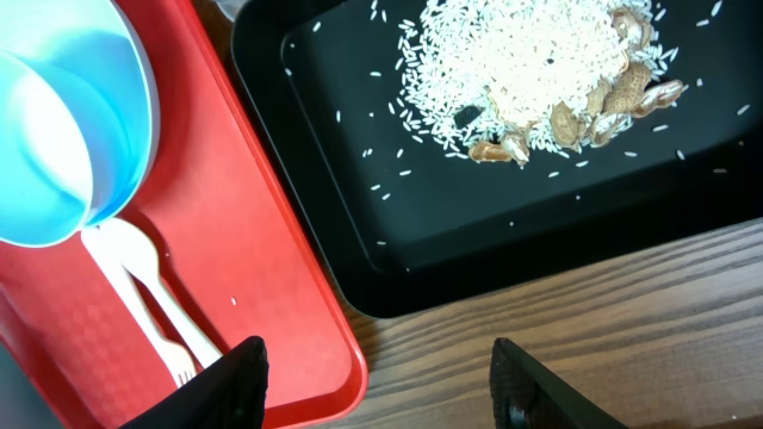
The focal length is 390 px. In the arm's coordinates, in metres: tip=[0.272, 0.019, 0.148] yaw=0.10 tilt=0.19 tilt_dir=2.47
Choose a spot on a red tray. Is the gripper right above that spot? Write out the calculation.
Red tray: at (210, 209)
Where the gripper would land: (413, 198)
Offset right in the image ≈ -0.140 m
Offset up in the image ≈ -0.015 m
Image right, in the arm's axes = (cos(yaw), sin(yaw)) = (cos(0.10), sin(0.10)) = (0.995, 0.100)
Image up, in the arm's axes = (-sin(yaw), cos(yaw)) = (-0.100, 0.995)
Move = offset right · image right + offset up · image up = -0.140 · (0.995, 0.100) + (-0.015) · (-0.100, 0.995) = (-0.138, -0.029) m
New position = tip + move = (0.272, 0.019) + (-0.138, -0.029) = (0.134, -0.010) m
Distance to move = √((-0.138)² + (-0.029)²) = 0.141 m
Lined up (within 0.02 m)? 0.141 ≥ 0.02, so no
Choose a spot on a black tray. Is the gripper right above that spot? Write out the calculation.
Black tray: at (485, 227)
Where the gripper would land: (413, 198)
Offset right in the image ≈ 0.046 m
Offset up in the image ≈ -0.017 m
Image right, in the arm's axes = (cos(yaw), sin(yaw)) = (cos(0.10), sin(0.10)) = (0.995, 0.100)
Image up, in the arm's axes = (-sin(yaw), cos(yaw)) = (-0.100, 0.995)
Move = offset right · image right + offset up · image up = 0.046 · (0.995, 0.100) + (-0.017) · (-0.100, 0.995) = (0.047, -0.012) m
New position = tip + move = (0.272, 0.019) + (0.047, -0.012) = (0.319, 0.007) m
Distance to move = √(0.047² + (-0.012)²) = 0.049 m
Lined up (within 0.02 m)? 0.049 ≥ 0.02, so no
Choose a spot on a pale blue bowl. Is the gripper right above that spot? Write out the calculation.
Pale blue bowl: at (69, 39)
Where the gripper would land: (413, 198)
Offset right in the image ≈ -0.219 m
Offset up in the image ≈ 0.094 m
Image right, in the arm's axes = (cos(yaw), sin(yaw)) = (cos(0.10), sin(0.10)) = (0.995, 0.100)
Image up, in the arm's axes = (-sin(yaw), cos(yaw)) = (-0.100, 0.995)
Move = offset right · image right + offset up · image up = -0.219 · (0.995, 0.100) + 0.094 · (-0.100, 0.995) = (-0.227, 0.072) m
New position = tip + move = (0.272, 0.019) + (-0.227, 0.072) = (0.045, 0.091) m
Distance to move = √((-0.227)² + 0.072²) = 0.238 m
Lined up (within 0.02 m)? 0.238 ≥ 0.02, so no
